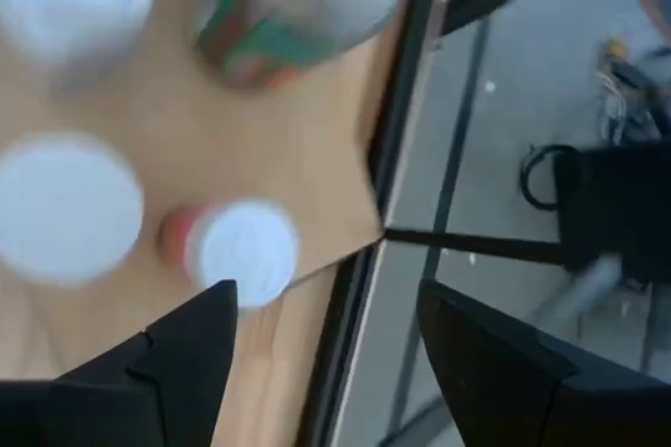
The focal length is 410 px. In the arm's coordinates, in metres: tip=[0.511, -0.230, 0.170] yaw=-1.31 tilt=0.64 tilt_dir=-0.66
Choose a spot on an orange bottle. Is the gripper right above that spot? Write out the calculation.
Orange bottle: pixel (231, 248)
Going straight down, the gripper lands at: (257, 276)
Error right in the image ≈ -0.011 m
Error up in the image ≈ 0.010 m
Image right, in the arm's axes = (cos(yaw), sin(yaw)) = (cos(-1.31), sin(-1.31)) = (0.258, -0.966)
Image up, in the arm's axes = (-sin(yaw), cos(yaw)) = (0.966, 0.258)
Move = error right * image right + error up * image up = -0.011 * (0.258, -0.966) + 0.010 * (0.966, 0.258) = (0.007, 0.013) m
New position = tip + move = (0.511, -0.230) + (0.007, 0.013) = (0.518, -0.217) m
Length of the move = sqrt(0.007^2 + 0.013^2) = 0.015 m
Lined up (within 0.02 m)? 0.015 < 0.02, so yes
